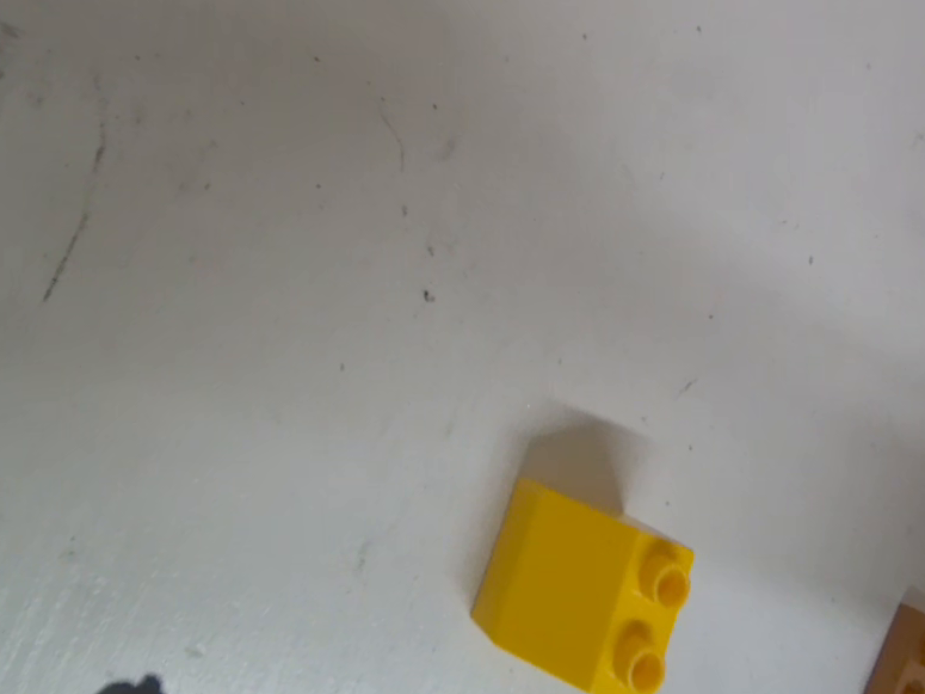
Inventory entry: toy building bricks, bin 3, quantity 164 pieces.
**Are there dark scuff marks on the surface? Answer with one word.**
Yes

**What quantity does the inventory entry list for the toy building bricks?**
The entry lists 164 pieces.

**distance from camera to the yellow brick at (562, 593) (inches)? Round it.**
6 inches

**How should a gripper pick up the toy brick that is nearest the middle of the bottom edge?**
Close the jaws on two opposite upright sides rather than on the sloping face, so it doesn't slip.

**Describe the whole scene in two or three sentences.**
A yellow toy brick with a sloped face and two round studs rests on a scuffed, pale grey surface. Part of an orange-brown brick shows at the lower right edge, and a small dark shape pokes in at the bottom left. The rest of the surface is bare apart from specks and scratches.

